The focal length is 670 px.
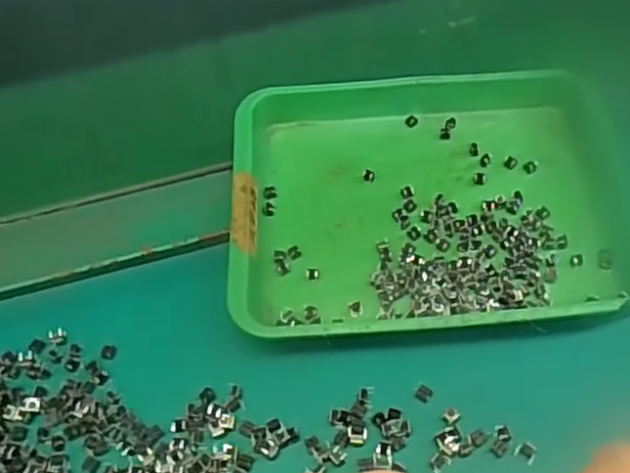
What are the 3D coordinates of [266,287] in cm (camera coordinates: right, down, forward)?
(-2.6, 2.7, 35.4)

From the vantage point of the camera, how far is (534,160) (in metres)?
0.387

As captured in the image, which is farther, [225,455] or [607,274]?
[607,274]

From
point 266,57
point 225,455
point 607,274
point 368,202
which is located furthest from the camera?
point 266,57

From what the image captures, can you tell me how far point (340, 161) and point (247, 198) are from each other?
0.220ft

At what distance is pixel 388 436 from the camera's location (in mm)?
301

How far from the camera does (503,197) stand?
37.0 centimetres

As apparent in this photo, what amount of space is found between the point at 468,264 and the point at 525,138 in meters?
0.098

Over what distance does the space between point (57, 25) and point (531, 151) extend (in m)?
0.369

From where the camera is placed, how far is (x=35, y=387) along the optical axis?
33.5 centimetres

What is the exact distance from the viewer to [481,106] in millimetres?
410

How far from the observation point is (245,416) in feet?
1.033

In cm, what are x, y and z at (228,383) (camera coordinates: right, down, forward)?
(-4.2, 7.1, 32.5)

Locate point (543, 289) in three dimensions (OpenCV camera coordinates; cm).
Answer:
(11.8, 2.7, 34.0)

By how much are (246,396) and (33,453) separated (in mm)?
100

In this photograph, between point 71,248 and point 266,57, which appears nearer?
point 71,248

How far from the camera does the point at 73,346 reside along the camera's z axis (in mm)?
350

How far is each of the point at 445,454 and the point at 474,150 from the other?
0.602 feet

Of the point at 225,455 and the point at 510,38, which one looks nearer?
the point at 225,455

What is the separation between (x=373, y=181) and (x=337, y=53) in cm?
14.0

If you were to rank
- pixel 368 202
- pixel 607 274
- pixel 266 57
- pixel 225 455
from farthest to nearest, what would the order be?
pixel 266 57 > pixel 368 202 > pixel 607 274 > pixel 225 455

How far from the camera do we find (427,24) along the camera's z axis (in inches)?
19.63

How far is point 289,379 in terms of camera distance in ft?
1.057
